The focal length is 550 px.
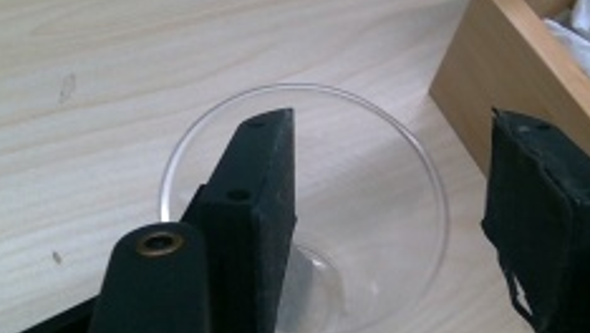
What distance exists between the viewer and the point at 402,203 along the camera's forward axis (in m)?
0.24

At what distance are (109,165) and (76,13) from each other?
93mm

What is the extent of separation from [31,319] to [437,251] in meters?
0.16

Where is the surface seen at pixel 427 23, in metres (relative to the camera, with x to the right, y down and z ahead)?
(0.075, -0.080, 0.298)

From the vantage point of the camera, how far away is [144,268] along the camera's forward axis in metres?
0.07

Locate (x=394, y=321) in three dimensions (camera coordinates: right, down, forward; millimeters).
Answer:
(40, 61, 217)

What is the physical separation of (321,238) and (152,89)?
0.352ft

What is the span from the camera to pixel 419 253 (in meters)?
0.23

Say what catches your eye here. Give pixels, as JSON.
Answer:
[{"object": "little cup", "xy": [306, 210]}]

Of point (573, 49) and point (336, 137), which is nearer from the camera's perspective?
point (573, 49)

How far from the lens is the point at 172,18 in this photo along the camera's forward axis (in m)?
0.29

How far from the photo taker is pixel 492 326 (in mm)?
218

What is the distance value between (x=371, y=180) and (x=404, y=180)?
1.5 cm

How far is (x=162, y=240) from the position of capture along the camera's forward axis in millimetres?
74

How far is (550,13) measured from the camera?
223 millimetres

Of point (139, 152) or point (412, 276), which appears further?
point (139, 152)

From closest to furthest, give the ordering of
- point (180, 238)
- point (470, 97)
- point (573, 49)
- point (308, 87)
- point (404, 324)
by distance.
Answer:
point (180, 238)
point (573, 49)
point (404, 324)
point (470, 97)
point (308, 87)

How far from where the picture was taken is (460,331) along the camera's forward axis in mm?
217
